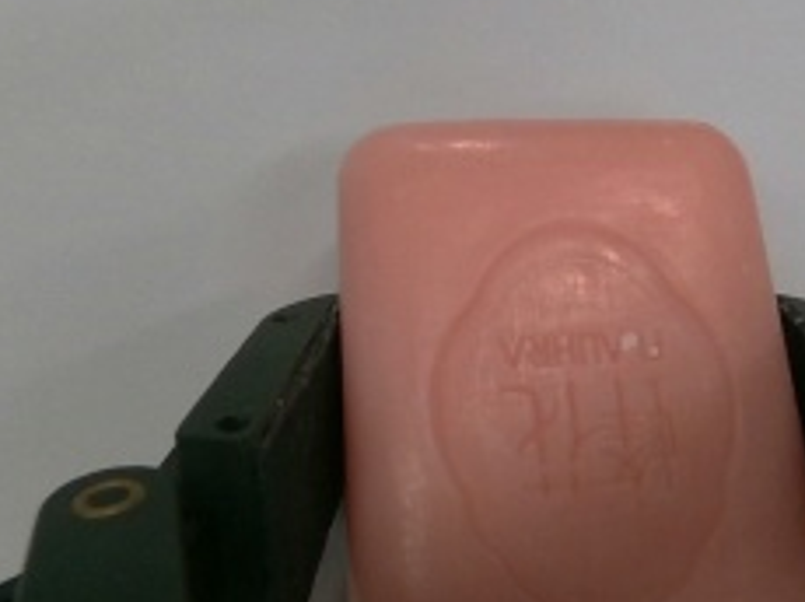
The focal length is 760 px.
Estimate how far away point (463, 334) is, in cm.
8.0
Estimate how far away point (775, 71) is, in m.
0.132
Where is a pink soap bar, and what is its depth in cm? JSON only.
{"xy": [593, 593], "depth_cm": 7.5}
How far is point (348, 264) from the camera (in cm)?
8.6
